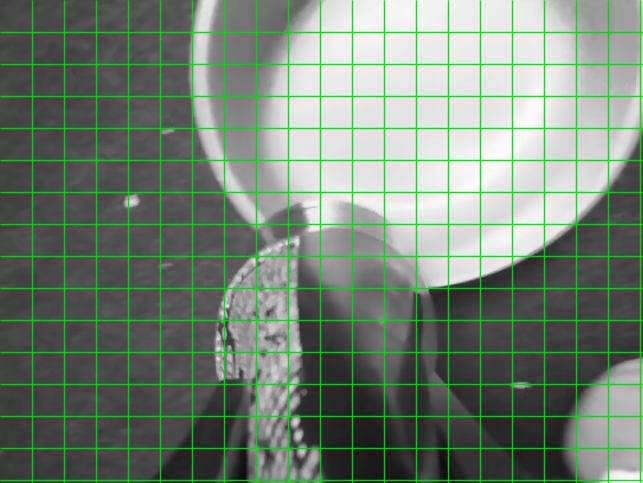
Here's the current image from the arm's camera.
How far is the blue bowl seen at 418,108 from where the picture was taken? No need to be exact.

23cm

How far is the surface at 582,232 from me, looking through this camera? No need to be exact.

25cm

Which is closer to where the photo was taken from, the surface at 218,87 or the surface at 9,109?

the surface at 218,87

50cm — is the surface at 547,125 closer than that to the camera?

yes

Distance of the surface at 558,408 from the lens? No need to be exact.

26cm

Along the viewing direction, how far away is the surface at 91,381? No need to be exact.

26cm

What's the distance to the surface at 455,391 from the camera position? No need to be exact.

26cm

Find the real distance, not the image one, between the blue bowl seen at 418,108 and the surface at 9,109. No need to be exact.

14cm

